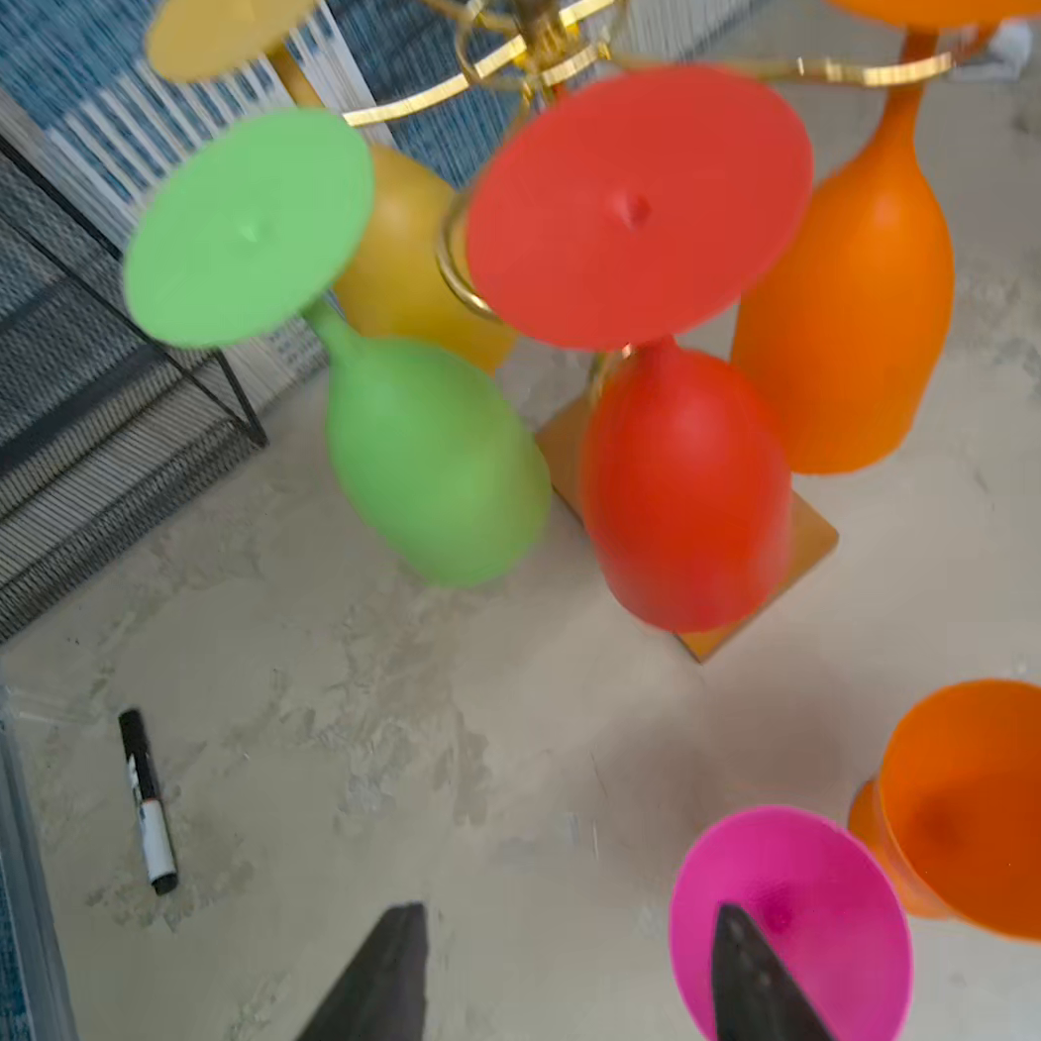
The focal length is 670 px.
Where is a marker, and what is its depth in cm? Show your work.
Position in the image: (158, 857)
Edge pixels: (127, 709), (166, 893)
Apparent size = √((166 - 127)² + (893 - 709)²) = 188 px
Physical size ≈ 14.6 cm
Distance from the camera = focal length · physical size / apparent size = 670 · 14.6 / 188 = 52.0 cm
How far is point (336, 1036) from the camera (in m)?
0.066
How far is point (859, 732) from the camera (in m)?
0.404
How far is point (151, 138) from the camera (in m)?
0.496
